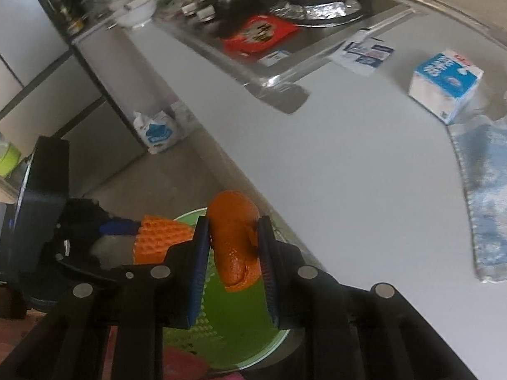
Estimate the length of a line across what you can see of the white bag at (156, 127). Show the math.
Physical span ≈ 23.1 cm
Edges: (140, 137), (173, 118)
Span in the image = √((173 - 140)² + (137 - 118)²) = 38 px
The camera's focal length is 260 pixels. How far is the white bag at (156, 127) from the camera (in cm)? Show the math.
Distance = focal length × physical span / span in the image = 260 × 23.1 / 38 = 158.1 cm
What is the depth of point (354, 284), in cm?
16.3
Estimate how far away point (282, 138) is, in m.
0.267
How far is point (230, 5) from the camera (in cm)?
55.6
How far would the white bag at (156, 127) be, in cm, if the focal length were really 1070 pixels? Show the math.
Distance = focal length × physical span / span in the image = 1070 × 23.1 / 38 = 650.4 cm
